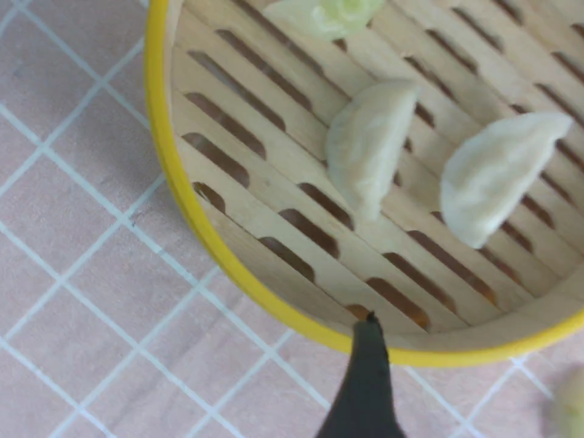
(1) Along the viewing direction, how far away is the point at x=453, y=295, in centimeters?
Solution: Roughly 23.5 centimeters.
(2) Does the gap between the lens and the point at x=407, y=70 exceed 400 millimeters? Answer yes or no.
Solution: No.
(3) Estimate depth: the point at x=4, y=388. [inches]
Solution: Roughly 10.3 inches.
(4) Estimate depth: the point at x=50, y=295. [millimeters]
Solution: Roughly 260 millimeters.
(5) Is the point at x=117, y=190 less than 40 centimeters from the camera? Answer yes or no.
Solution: Yes.
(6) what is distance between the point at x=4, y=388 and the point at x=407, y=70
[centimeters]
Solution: Roughly 23.4 centimeters.
